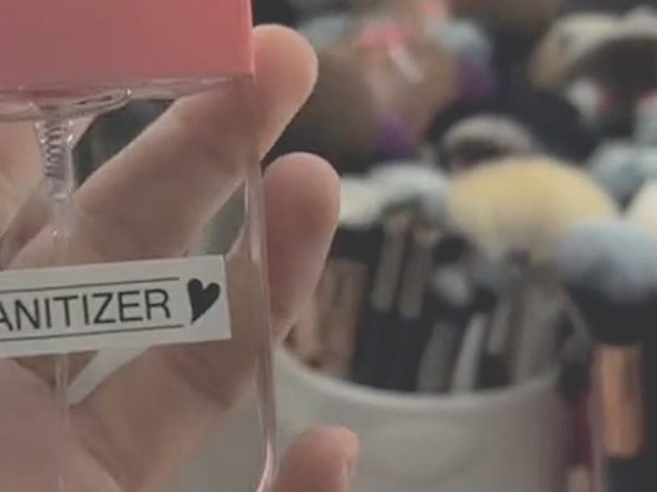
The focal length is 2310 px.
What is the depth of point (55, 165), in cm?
60.7
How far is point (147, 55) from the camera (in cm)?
57.7
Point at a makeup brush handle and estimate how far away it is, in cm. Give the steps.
Pixel: (375, 348)
Endpoints: (368, 385), (382, 313)
Size in pixels = √((382 - 368)² + (385 - 313)²) = 73 px
Physical size ≈ 2.9 cm
Depth = focal length × physical size / size in pixels = 2310 × 2.9 / 73 = 91.8 cm
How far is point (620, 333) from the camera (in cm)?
89.3
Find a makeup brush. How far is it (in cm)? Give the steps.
Pixel: (520, 237)
Endpoints: (489, 386), (535, 156)
Size in pixels = √((535 - 489)² + (386 - 156)²) = 235 px
Physical size ≈ 9.3 cm
Depth = focal length × physical size / size in pixels = 2310 × 9.3 / 235 = 91.4 cm
